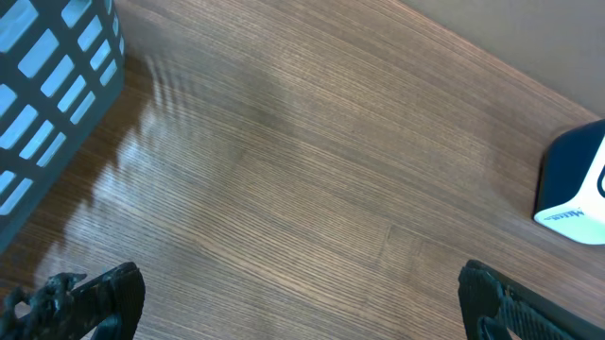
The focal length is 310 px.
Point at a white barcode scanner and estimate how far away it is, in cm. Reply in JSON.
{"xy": [570, 197], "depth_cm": 31.2}
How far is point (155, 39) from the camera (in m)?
0.308
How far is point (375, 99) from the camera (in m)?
0.351
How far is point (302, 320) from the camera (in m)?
0.266
